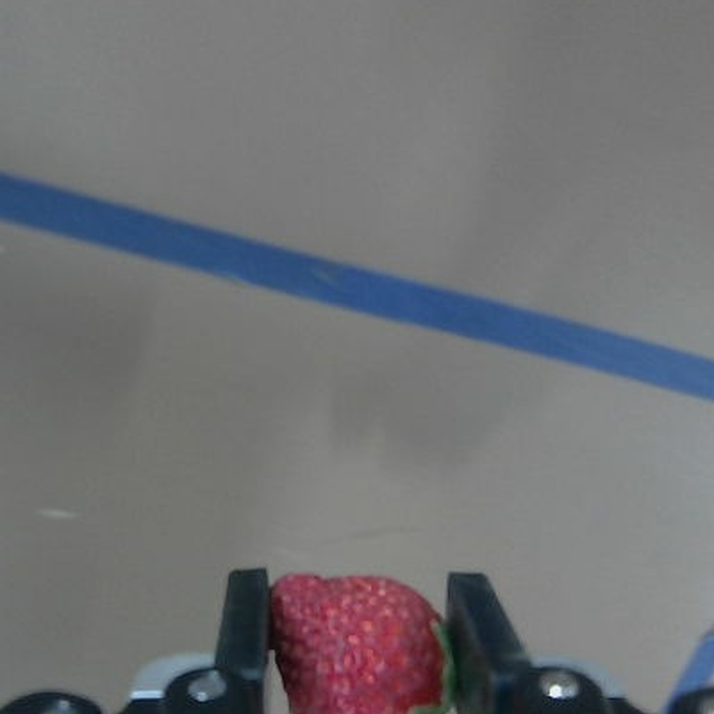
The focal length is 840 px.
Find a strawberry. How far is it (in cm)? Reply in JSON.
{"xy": [359, 645], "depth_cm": 13.2}
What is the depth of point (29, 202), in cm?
17.1
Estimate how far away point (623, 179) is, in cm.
17.9
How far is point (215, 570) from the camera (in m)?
0.211
